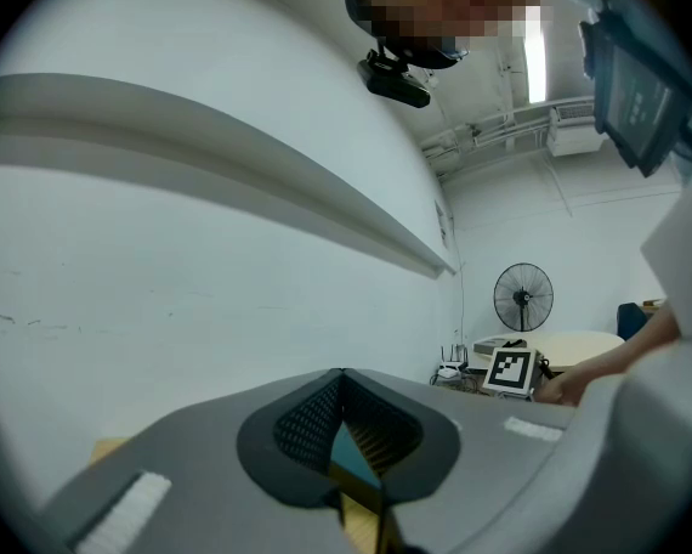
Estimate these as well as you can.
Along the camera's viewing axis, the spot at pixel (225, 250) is 0.45 meters out.
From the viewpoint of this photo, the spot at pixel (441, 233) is 1.94 meters away.
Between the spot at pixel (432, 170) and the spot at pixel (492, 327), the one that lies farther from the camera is the spot at pixel (432, 170).
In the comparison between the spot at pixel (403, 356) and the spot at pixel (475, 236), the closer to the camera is the spot at pixel (403, 356).
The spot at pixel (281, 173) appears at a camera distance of 0.56 meters.
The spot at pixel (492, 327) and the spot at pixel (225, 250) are 2.98 meters apart.
